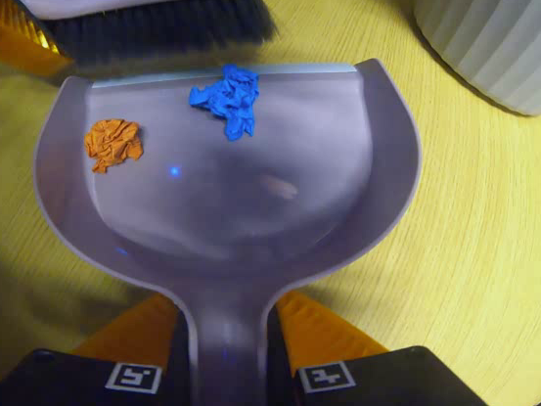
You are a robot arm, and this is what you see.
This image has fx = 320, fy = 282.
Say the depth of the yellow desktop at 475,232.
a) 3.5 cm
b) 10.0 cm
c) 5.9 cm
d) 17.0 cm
d) 17.0 cm
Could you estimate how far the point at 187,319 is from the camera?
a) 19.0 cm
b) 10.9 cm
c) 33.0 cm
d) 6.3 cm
b) 10.9 cm
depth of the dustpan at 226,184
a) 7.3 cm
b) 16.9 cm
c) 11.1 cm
b) 16.9 cm
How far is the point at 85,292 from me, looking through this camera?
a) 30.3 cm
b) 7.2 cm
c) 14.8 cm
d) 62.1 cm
c) 14.8 cm
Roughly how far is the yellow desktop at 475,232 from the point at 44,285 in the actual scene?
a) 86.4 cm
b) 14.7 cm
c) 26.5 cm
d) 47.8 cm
c) 26.5 cm
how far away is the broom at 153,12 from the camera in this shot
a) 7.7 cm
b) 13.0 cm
b) 13.0 cm
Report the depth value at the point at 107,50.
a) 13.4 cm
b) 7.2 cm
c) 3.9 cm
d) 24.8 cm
a) 13.4 cm
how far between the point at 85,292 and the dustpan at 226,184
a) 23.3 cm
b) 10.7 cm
b) 10.7 cm
